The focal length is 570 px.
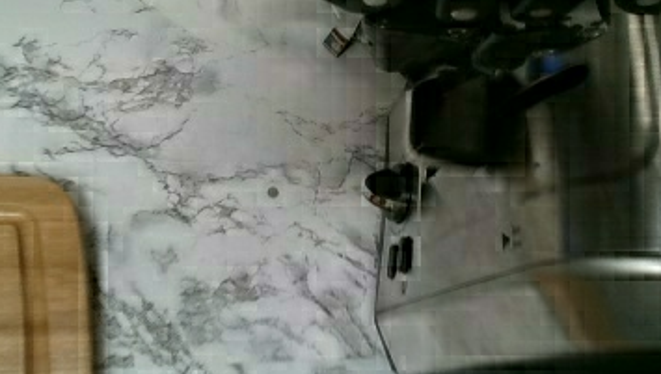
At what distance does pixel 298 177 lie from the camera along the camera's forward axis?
0.315m

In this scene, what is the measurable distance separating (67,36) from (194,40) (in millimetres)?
66

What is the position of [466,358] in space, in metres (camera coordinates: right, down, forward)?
(0.048, 0.061, 0.204)

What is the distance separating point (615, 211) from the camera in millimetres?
150

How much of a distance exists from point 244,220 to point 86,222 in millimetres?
77

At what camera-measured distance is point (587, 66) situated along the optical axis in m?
0.164

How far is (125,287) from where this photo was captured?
0.277 metres

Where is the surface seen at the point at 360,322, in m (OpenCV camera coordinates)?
(0.015, 0.071, 0.299)

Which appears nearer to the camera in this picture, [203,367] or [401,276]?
[401,276]

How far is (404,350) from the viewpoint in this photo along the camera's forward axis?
9.91 inches

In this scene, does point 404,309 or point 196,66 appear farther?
point 196,66

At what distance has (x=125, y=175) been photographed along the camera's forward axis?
0.963ft

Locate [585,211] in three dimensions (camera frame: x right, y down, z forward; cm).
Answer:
(6.9, 0.7, 15.5)

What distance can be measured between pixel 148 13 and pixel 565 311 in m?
0.270

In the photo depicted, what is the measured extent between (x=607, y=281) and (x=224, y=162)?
0.686 ft

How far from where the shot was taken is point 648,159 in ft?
0.493

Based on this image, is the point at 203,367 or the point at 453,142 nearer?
the point at 453,142

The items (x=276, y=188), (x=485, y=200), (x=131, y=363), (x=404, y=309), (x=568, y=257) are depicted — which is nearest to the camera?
(x=568, y=257)

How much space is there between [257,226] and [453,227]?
0.124 metres

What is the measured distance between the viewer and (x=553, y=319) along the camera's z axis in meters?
0.160

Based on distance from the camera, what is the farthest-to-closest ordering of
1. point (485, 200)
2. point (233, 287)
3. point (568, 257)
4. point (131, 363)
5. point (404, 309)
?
point (233, 287)
point (131, 363)
point (404, 309)
point (485, 200)
point (568, 257)

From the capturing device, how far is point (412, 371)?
0.251 m

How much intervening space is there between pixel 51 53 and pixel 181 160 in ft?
0.294
